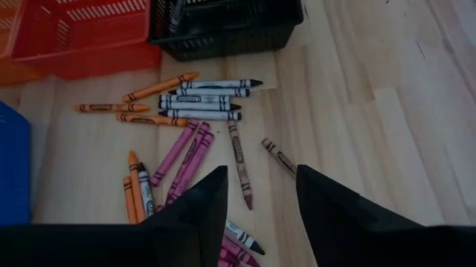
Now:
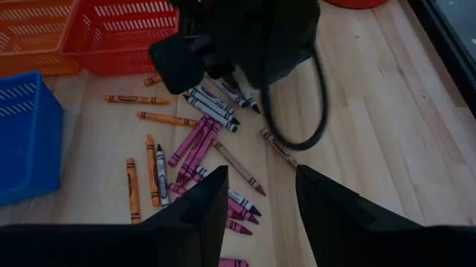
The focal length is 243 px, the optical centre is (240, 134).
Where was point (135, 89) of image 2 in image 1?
[112, 93]
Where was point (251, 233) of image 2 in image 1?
out of view
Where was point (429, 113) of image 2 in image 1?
out of view
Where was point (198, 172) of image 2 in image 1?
hidden
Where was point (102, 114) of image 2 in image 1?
[74, 127]
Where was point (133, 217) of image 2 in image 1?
hidden
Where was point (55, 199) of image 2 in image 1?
hidden
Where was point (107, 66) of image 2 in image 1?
[73, 68]
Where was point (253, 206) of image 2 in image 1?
[255, 242]
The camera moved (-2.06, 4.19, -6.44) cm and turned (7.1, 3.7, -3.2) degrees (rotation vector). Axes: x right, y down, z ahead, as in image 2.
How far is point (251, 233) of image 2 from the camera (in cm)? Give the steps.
Match in image 1: out of view, so can't triangulate
Estimated depth ≈ 25.4 cm
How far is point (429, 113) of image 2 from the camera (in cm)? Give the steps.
Match in image 1: out of view, so can't triangulate
Estimated depth ≈ 31.4 cm
